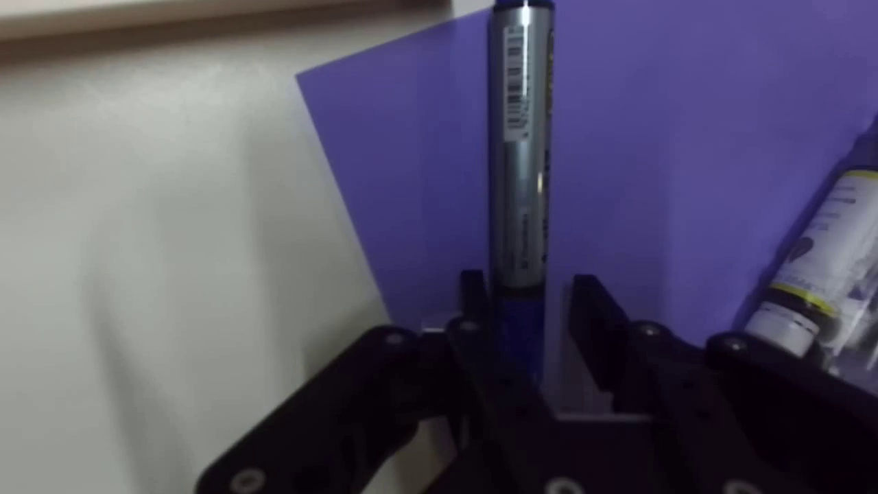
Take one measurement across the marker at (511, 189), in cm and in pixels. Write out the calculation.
Actual span ≈ 1.9 cm
Edges: (491, 189), (548, 191)
Span in the image = √((548 - 491)² + (191 - 189)²) = 57 px
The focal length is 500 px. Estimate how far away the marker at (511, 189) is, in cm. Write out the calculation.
Depth = focal length × actual span / span in the image = 500 × 1.9 / 57 = 16.7 cm
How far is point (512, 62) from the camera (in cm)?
15.4
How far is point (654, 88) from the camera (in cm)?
17.9
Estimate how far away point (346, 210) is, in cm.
15.8
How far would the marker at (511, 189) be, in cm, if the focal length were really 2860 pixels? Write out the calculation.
Depth = focal length × actual span / span in the image = 2860 × 1.9 / 57 = 95.3 cm
